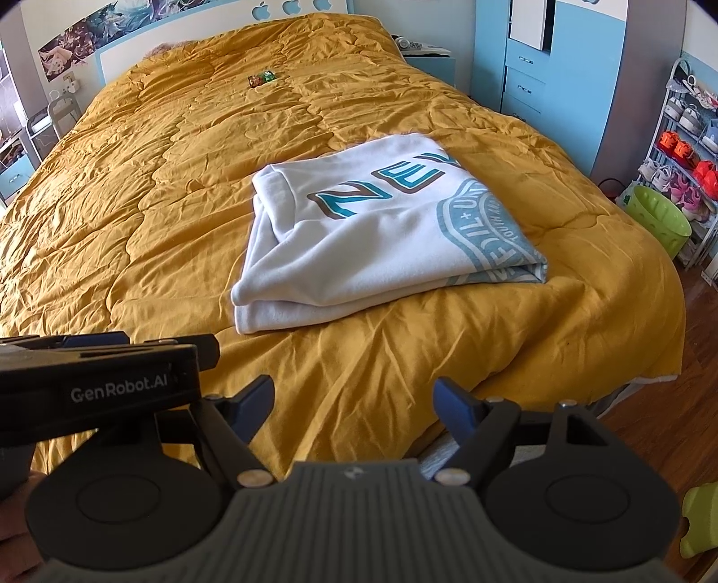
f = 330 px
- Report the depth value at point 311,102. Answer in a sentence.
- From the lens, point 311,102 is about 73.4 centimeters away.
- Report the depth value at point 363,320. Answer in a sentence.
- From the lens, point 363,320 is about 26.8 centimeters away.
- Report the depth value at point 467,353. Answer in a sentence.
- From the lens, point 467,353 is about 24.4 centimeters away.
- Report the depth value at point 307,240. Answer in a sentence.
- From the lens, point 307,240 is about 29.3 centimeters away.
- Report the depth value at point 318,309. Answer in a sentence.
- From the lens, point 318,309 is about 27.2 centimeters away.
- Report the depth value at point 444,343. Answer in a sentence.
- From the lens, point 444,343 is about 24.2 centimeters away.
